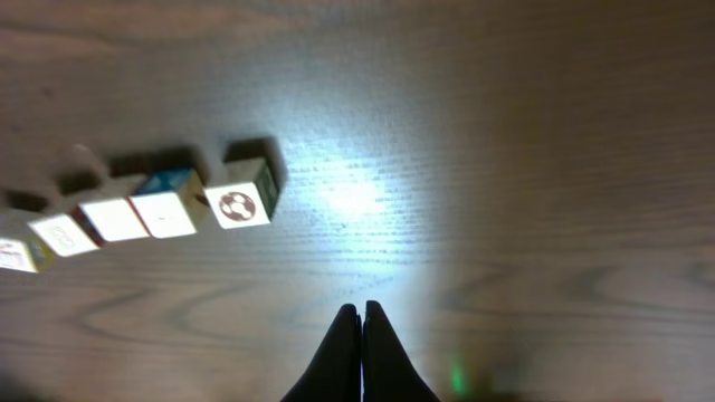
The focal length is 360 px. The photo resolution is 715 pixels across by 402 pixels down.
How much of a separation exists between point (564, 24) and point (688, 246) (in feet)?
0.599

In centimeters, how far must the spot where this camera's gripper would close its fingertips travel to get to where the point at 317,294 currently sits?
19.8

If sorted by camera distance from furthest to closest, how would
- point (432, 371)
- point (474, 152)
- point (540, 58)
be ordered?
point (432, 371) > point (474, 152) > point (540, 58)

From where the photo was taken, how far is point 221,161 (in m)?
0.225

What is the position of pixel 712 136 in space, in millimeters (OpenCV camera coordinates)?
(198, -35, 199)

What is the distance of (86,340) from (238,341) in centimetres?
14.9

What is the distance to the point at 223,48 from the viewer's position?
188 mm

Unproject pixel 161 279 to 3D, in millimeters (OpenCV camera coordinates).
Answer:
(-154, 64, 287)

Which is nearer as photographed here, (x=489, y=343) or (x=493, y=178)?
(x=493, y=178)

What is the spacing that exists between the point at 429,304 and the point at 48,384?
42.0 centimetres

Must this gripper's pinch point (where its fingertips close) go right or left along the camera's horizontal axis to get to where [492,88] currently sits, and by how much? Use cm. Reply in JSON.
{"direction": "right", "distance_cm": 7.3}

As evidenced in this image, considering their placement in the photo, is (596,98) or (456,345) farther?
(456,345)

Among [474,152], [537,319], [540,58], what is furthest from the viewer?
[537,319]

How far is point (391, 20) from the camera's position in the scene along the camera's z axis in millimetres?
176

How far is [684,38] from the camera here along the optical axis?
174 mm

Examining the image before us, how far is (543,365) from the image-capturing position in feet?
1.060

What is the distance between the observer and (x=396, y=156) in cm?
21.7

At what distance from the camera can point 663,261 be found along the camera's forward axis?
250mm

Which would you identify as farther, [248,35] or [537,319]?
[537,319]

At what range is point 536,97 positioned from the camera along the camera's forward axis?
193 mm

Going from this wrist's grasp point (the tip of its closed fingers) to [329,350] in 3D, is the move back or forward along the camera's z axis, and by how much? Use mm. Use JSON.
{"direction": "back", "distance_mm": 27}

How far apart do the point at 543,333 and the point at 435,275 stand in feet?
0.380

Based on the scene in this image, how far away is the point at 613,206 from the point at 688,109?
0.212 feet

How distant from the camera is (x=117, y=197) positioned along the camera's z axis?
211 mm

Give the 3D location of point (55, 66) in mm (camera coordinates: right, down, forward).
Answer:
(-164, -73, 197)

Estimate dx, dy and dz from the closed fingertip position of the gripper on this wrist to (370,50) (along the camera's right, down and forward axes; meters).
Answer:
(0.008, -0.111, 0.089)

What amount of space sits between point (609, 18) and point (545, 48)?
0.029 metres
